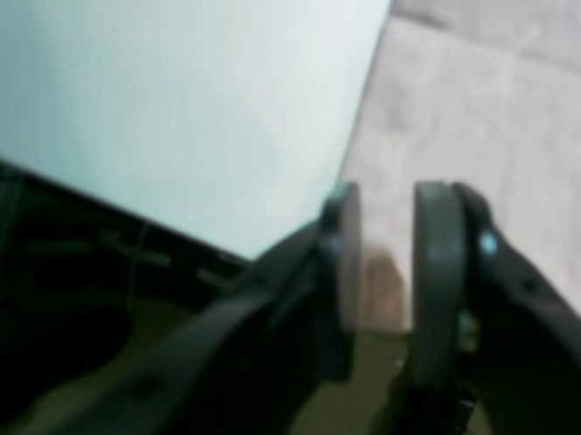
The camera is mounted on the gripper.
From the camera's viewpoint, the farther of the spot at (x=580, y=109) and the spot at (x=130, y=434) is the spot at (x=580, y=109).
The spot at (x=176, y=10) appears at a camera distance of 142 mm.
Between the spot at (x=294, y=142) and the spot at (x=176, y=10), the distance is 47 mm.
